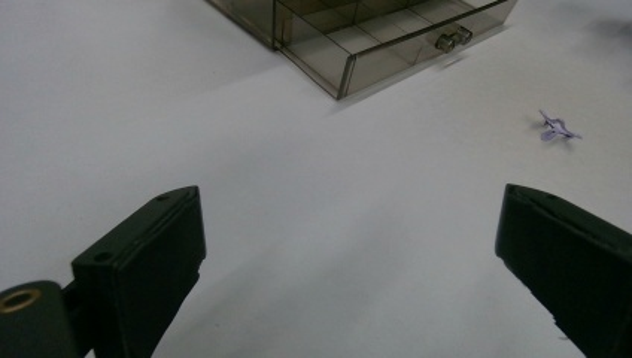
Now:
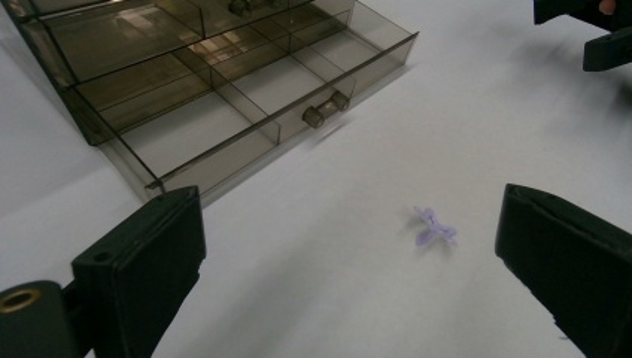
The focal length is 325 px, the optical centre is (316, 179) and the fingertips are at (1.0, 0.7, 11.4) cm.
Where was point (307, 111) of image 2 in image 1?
[441, 37]
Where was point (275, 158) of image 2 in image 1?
[410, 75]
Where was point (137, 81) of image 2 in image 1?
[305, 5]
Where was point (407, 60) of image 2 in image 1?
[506, 20]
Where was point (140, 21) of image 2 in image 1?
out of view
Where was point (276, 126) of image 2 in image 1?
[414, 49]
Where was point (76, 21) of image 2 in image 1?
out of view
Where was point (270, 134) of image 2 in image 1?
[406, 57]
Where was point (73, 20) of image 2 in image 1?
out of view
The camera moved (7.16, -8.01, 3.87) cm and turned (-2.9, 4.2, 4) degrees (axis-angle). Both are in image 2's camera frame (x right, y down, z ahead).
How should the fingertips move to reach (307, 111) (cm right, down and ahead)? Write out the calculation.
Same point in image 1: (441, 37)
Lens distortion: small
Without the rotation = (441, 37) rotated by (2.9, -4.2, -4) degrees = (406, 13)
Disparity in x = 406 - 307 = 99 px
Pixels from centre = 406 - 316 = 90 px
Depth = (focal length × move right - pixels from centre × move ahead) / disparity = (325 × 7.16 - 90 × 3.87) / 99 = (2327 - 348.3) / 99 = 1978.7 / 99 = 20.0 cm
Right of the camera = (x - centre x) × depth / focal length = (307 - 316) × 20.0 / 325 = -0.6 cm
Down from the camera = (y - centre y) × depth / focal length = (111 - 179) × 20.0 / 325 = -4.2 cm
Offset = (right, down, depth) - fingertips = (-0.6, -4.2, 20.0) - (1.0, 0.7, 11.4) = (-1.6, -4.9, 8.6) cm
Between the fingers? no
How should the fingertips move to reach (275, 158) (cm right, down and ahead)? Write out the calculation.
Same point in image 1: (410, 75)
Lens distortion: small
Without the rotation = (410, 75) rotated by (2.9, -4.2, -4) degrees = (378, 53)
Disparity in y = 53 - 158 = -105 px
Pixels from centre = 53 - 179 = -126 px
Depth = (focal length × move down - pixels from centre × move ahead) / disparity = (325 × (-8.01) - (-126) × 3.87) / (-105) = (-2603.25 - (-487.62)) / (-105) = -2115.63 / (-105) = 20.1 cm
Right of the camera = (x - centre x) × depth / focal length = (275 - 316) × 20.1 / 325 = -2.5 cm
Down from the camera = (y - centre y) × depth / focal length = (158 - 179) × 20.1 / 325 = -1.3 cm
Offset = (right, down, depth) - fingertips = (-2.5, -1.3, 20.1) - (1.0, 0.7, 11.4) = (-3.5, -2.0, 8.7) cm
Between the fingers? no
